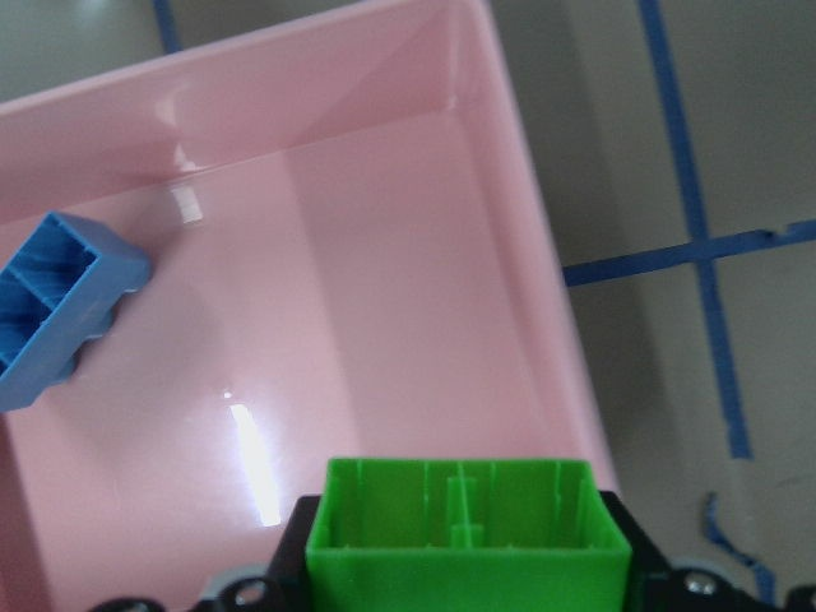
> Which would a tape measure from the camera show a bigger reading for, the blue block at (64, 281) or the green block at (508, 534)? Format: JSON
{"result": "the blue block"}
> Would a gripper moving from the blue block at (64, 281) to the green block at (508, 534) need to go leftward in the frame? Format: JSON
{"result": "no"}
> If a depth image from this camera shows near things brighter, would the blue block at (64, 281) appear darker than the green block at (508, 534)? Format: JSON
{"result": "yes"}
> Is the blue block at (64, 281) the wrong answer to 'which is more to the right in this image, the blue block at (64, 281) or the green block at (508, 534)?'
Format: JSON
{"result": "yes"}
